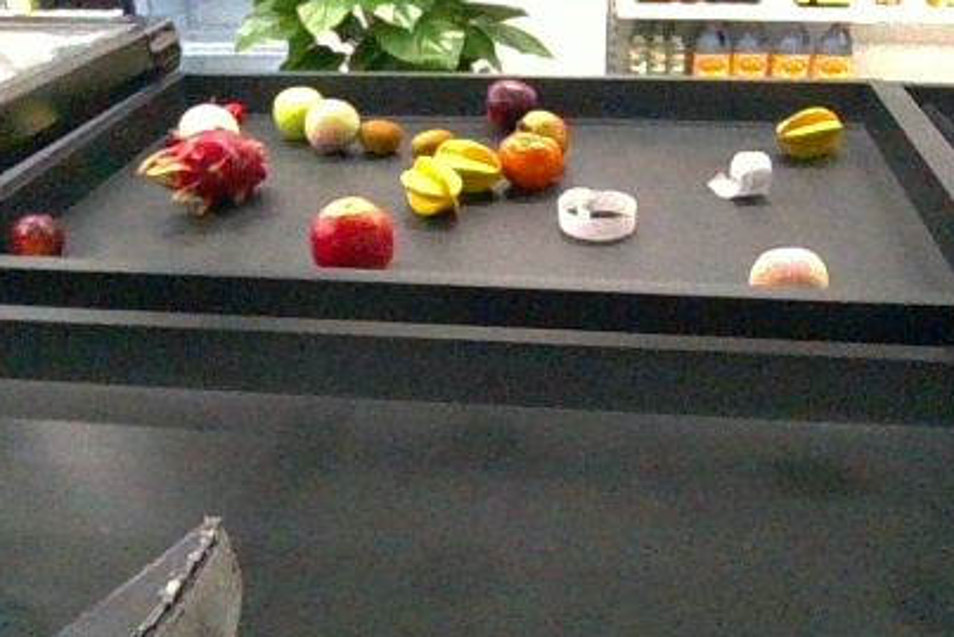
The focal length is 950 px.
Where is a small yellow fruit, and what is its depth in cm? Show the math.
Position in the image: (813, 131)
Opposite edges: (777, 133), (841, 133)
Apparent size = 841 - 777 = 64 px
Physical size ≈ 9.0 cm
Depth = focal length · physical size / apparent size = 950 · 9.0 / 64 = 133.6 cm
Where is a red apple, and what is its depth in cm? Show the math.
Position in the image: (349, 230)
Opposite edges: (311, 233), (394, 233)
Apparent size = 394 - 311 = 83 px
Physical size ≈ 9.2 cm
Depth = focal length · physical size / apparent size = 950 · 9.2 / 83 = 105.3 cm
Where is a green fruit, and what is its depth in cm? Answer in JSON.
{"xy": [297, 100], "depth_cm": 145.2}
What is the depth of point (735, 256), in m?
1.089
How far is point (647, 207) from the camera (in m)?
1.209
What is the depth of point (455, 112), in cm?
156.3
